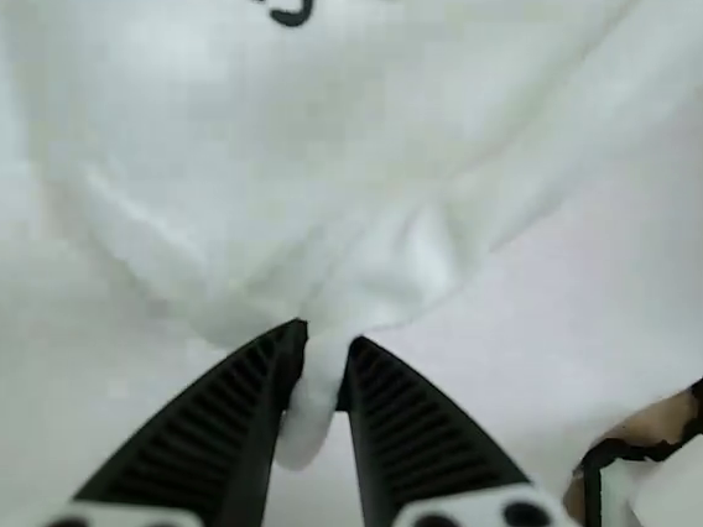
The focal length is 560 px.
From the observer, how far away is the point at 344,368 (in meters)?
0.124

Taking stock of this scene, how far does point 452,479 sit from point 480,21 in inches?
4.25

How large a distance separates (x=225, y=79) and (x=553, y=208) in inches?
3.95

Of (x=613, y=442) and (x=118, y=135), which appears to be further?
(x=613, y=442)

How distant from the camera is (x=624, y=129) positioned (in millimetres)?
156

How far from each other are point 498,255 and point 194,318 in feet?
0.317

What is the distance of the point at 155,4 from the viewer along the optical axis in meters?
0.124

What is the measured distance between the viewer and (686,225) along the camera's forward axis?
18.2 cm

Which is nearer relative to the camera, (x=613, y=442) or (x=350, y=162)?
(x=350, y=162)

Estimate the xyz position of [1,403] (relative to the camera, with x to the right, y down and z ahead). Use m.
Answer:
(-0.113, 0.046, 0.181)

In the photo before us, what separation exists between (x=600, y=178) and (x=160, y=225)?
0.422ft

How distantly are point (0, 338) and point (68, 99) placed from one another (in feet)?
0.264

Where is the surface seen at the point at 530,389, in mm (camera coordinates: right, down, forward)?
(68, 47, 213)

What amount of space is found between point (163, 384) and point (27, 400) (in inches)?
1.71

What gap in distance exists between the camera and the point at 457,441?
92 mm

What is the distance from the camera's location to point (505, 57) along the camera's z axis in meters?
0.143

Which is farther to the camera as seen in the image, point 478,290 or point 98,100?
point 478,290

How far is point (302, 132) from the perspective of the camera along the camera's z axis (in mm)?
145

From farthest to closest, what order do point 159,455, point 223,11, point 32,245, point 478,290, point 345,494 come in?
point 345,494 → point 478,290 → point 32,245 → point 223,11 → point 159,455

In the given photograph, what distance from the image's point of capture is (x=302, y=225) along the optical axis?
15.2 centimetres

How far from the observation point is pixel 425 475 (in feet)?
0.283

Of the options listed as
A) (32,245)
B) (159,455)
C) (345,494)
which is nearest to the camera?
(159,455)

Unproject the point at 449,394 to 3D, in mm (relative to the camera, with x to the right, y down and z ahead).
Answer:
(36, 48, 208)
